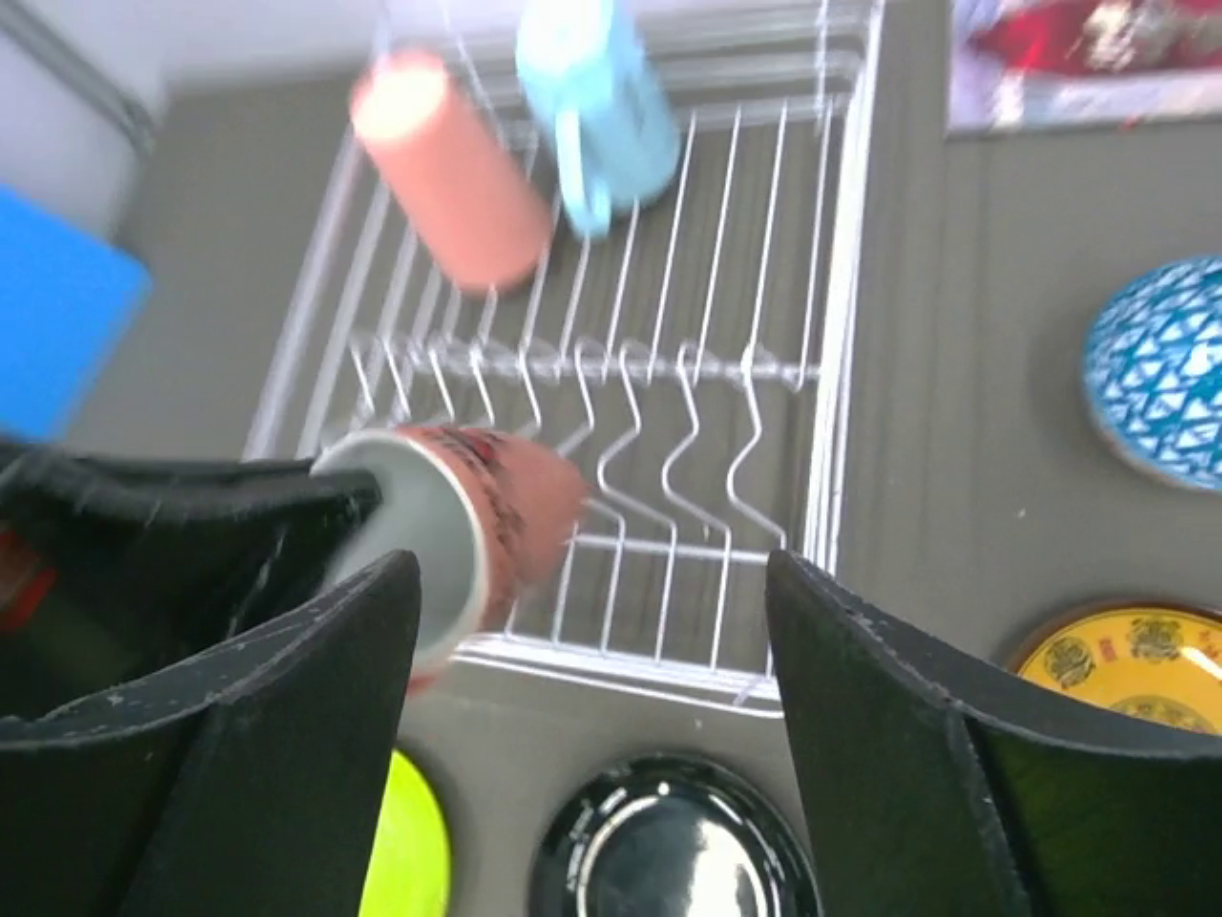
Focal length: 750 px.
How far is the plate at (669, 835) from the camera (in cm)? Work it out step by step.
Actual span ≈ 12.8 cm
Edges: (545, 835), (793, 835)
Apparent span = 793 - 545 = 248 px
Depth = focal length * actual span / apparent span = 750 * 12.8 / 248 = 38.7 cm
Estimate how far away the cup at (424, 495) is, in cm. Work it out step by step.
Actual span ≈ 6.1 cm
Edges: (371, 431), (511, 602)
Apparent span = sqrt((511 - 371)^2 + (602 - 431)^2) = 221 px
Depth = focal length * actual span / apparent span = 750 * 6.1 / 221 = 20.7 cm
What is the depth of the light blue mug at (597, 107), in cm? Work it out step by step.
Actual span ≈ 7.5 cm
Edges: (542, 127), (659, 86)
Apparent span = sqrt((659 - 542)^2 + (127 - 86)^2) = 124 px
Depth = focal length * actual span / apparent span = 750 * 7.5 / 124 = 45.4 cm
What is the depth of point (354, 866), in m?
0.11
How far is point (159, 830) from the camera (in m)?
0.06
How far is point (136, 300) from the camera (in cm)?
64.3
